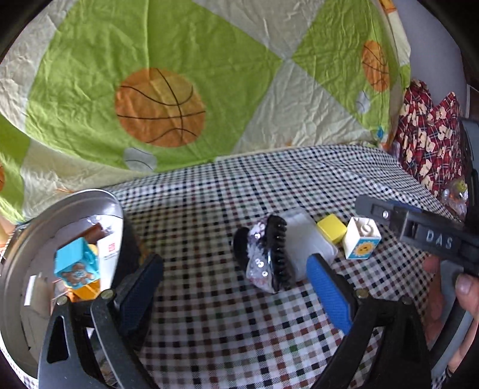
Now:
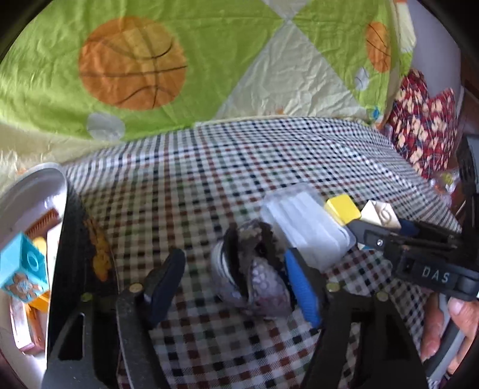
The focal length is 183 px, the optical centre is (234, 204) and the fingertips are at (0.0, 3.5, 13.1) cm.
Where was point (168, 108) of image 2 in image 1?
[192, 146]
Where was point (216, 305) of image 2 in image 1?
[226, 295]
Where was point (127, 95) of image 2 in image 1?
[159, 135]
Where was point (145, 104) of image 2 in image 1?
[173, 143]
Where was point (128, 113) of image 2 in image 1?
[159, 149]
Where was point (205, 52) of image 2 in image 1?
[219, 97]
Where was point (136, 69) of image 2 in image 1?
[164, 114]
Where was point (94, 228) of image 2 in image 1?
[137, 239]
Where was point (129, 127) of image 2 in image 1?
[160, 160]
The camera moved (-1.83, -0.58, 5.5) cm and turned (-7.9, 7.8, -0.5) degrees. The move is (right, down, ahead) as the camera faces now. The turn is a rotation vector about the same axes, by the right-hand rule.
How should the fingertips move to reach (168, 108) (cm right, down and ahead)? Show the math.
In image 1: (192, 146)
Lens distortion: too large to triangulate
Depth by eye ≈ 24.5 cm
Right of the camera ≈ -10.3 cm
Down from the camera ≈ -15.0 cm
Offset = (right, down, depth) − fingertips = (-10.3, -15.0, 24.5) − (0.0, 3.5, 13.1) = (-10.3, -18.5, 11.4) cm
Between the fingers? no
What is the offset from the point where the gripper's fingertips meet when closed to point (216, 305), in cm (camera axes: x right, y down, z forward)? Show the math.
In image 1: (226, 295)
Lens distortion: significant, but it mostly cancels in the depth
Corrected for the turn = (226, 295) rotated by (7.9, -7.8, 0.5) degrees = (201, 266)
Shift in y = 266 − 305 = -39 px
Pixels from centre = 266 − 204 = 62 px
Depth = (focal length × move down − pixels from centre × move ahead) ÷ shift = (183 × (-0.58) − 62 × 5.5) ÷ (-39) = (-106.14 − 341) ÷ (-39) = -447.14 ÷ (-39) = 11.5 cm
Right of the camera ≈ -1.2 cm
Down from the camera ≈ 7.2 cm
Offset = (right, down, depth) − fingertips = (-1.2, 7.2, 11.5) − (0.0, 3.5, 13.1) = (-1.2, 3.7, -1.6) cm
Between the fingers? no
